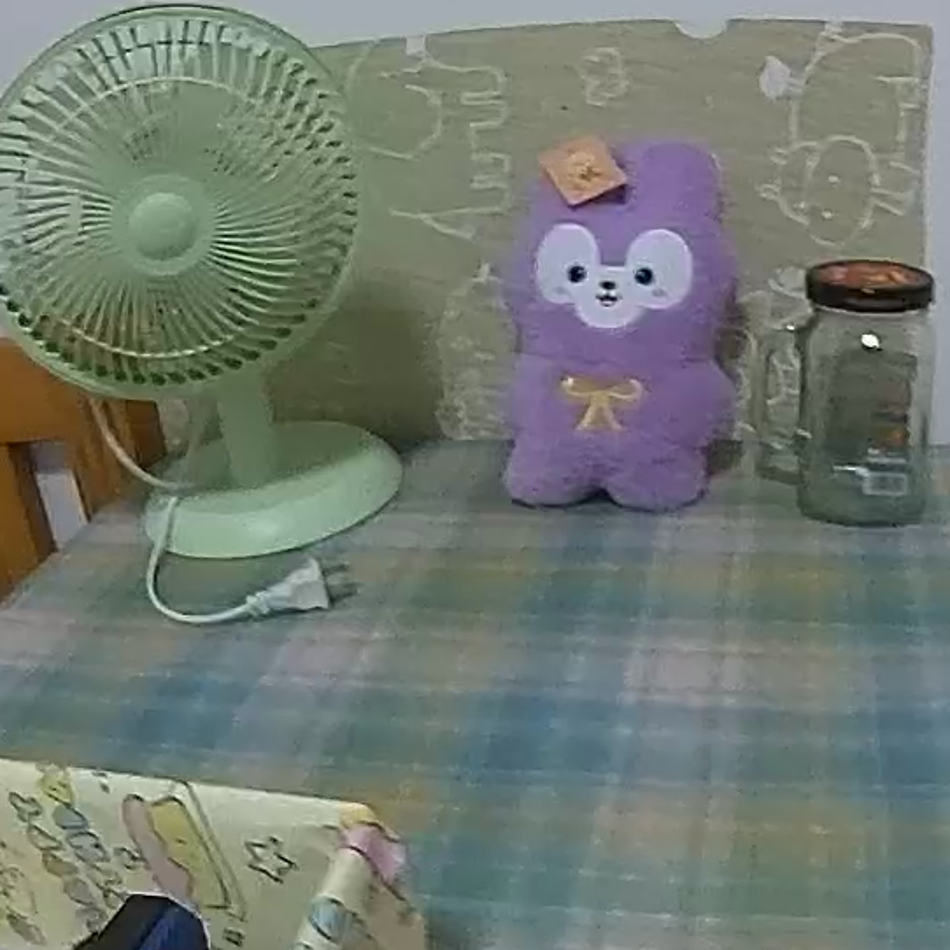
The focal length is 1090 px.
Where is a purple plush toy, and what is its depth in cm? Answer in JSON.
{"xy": [616, 286], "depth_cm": 59.0}
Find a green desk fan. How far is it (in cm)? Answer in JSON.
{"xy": [158, 176], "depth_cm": 46.0}
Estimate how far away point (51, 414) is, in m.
0.741
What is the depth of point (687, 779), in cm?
42.6
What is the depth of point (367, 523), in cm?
63.8
